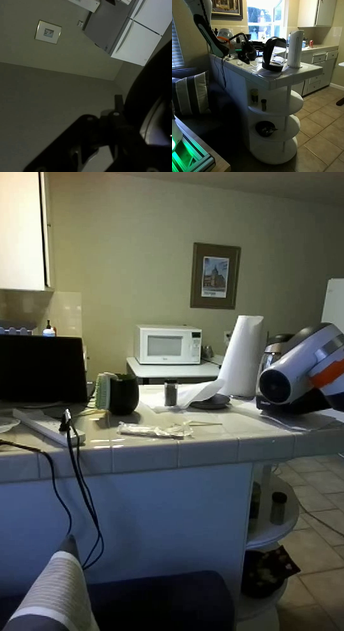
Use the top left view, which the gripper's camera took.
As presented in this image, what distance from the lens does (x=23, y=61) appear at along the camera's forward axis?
2454mm

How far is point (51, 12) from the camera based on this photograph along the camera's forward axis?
7.273 feet

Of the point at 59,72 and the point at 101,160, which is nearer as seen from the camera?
the point at 101,160

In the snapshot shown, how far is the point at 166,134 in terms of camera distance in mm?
140

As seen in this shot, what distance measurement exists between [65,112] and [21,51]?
1.01 metres

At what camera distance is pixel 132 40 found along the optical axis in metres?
2.02

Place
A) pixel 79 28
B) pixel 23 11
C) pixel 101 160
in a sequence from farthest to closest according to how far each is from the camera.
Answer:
1. pixel 79 28
2. pixel 23 11
3. pixel 101 160

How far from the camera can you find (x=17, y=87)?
2074 mm

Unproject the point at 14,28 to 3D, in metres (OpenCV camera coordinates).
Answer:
(-0.829, -0.671, 2.175)

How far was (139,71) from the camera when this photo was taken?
2.89m

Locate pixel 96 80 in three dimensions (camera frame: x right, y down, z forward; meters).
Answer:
(0.178, -0.098, 3.061)

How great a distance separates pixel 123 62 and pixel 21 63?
67.00 inches

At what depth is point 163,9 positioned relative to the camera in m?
1.99

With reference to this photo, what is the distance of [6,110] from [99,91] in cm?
139.6

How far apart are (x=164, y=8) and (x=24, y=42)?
177.1cm

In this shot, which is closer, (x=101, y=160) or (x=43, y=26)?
(x=101, y=160)

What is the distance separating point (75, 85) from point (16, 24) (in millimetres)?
1058

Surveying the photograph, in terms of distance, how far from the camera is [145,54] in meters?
2.30

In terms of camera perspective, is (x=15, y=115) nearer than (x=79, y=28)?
Yes

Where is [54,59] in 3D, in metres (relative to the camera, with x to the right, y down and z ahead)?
(-0.442, -0.382, 2.619)

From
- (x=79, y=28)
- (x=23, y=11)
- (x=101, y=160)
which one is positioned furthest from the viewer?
(x=79, y=28)

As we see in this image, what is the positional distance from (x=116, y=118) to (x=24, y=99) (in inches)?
76.57

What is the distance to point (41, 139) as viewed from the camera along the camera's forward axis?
1586 mm
